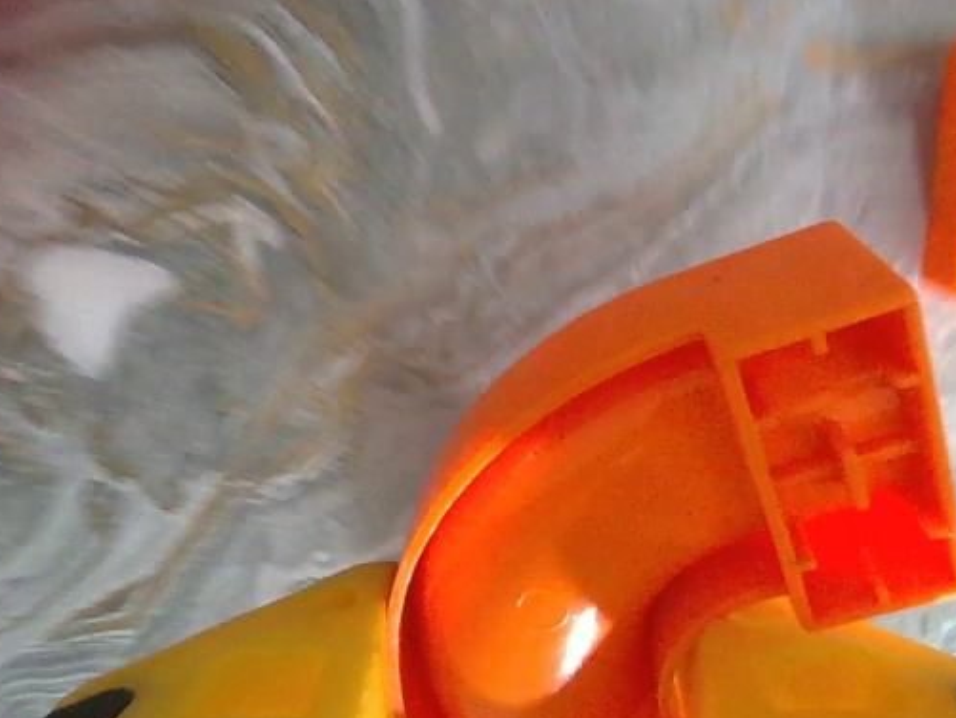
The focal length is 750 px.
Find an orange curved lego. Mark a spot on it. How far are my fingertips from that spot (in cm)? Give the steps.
Where the fingertips would meet: at (540, 615), depth ≈ 9.3 cm
Orange curved lego: at (718, 445), depth ≈ 6.7 cm
Ahead = object depth − fingertip depth = 6.7 − 9.3 = -2.6 cm
Right of the fingertips ≈ 1.6 cm
Down from the fingertips ≈ -2.5 cm
Distance = √(ahead² + right² + down²) = √((-2.6)² + 1.6² + (-2.5)²) = 3.9 cm
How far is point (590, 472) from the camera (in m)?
0.07
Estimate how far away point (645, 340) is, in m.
0.07
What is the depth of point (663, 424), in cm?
6.7
